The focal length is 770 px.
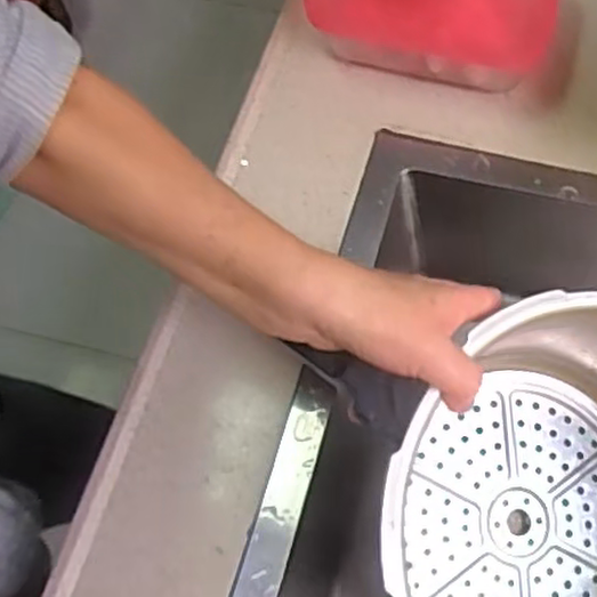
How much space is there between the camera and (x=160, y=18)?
5.378 ft

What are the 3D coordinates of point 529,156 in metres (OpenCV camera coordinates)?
(0.168, -0.103, 0.533)

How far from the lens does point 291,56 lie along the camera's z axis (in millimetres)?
590

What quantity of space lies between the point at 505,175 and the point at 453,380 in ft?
0.696

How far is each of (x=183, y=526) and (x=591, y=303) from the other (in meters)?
0.275

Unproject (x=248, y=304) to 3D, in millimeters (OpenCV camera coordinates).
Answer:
(-22, 2, 385)

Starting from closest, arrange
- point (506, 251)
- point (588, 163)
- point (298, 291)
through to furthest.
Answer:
point (298, 291) → point (588, 163) → point (506, 251)

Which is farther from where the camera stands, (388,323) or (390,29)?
(390,29)

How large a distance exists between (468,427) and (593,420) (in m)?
0.100

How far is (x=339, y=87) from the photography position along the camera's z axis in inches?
22.64

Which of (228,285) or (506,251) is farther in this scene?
(506,251)

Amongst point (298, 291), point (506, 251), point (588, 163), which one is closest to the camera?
point (298, 291)

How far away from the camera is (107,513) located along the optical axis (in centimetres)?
49.1

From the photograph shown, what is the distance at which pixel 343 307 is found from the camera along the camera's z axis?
0.363 m

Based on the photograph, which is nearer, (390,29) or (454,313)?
(454,313)

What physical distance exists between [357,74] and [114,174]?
0.271 meters

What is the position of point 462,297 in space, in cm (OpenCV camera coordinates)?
(8.8, -0.1, 40.0)

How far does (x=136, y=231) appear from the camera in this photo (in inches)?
15.09

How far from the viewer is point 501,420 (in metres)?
0.551

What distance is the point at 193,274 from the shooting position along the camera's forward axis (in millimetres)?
388

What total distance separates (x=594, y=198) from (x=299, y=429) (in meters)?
0.260

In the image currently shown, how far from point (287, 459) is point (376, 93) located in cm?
27.4

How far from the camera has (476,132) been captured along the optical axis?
21.39 inches
